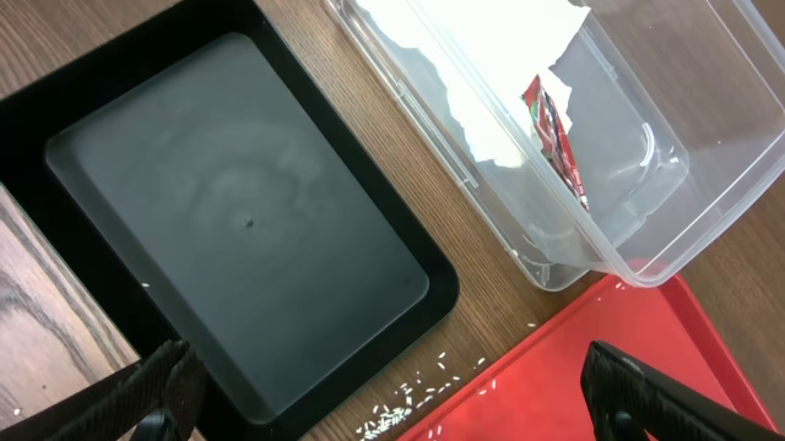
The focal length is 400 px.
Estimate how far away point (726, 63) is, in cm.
28.2
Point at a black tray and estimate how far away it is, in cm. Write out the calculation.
Position in the image: (194, 179)
Opposite edges: (97, 50), (352, 391)
Size in the image = sqrt((352 - 97)^2 + (391 - 50)^2) = 426 px
Actual size: about 29.1 cm
Depth = focal length * actual size / size in the image = 400 * 29.1 / 426 = 27.3 cm
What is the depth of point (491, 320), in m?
0.318
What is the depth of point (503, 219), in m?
0.323
